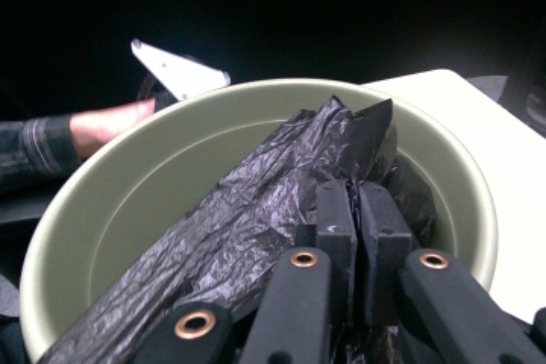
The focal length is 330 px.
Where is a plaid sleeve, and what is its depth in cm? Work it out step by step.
Position in the image: (37, 158)
Edge pixels: (32, 120), (39, 180)
Span in pixels = √((39 - 32)² + (180 - 120)²) = 60 px
Physical span ≈ 7.4 cm
Distance = focal length · physical span / span in pixels = 330 · 7.4 / 60 = 40.7 cm
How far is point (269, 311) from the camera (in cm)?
5.6
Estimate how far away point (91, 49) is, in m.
1.03
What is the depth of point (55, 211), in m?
0.16
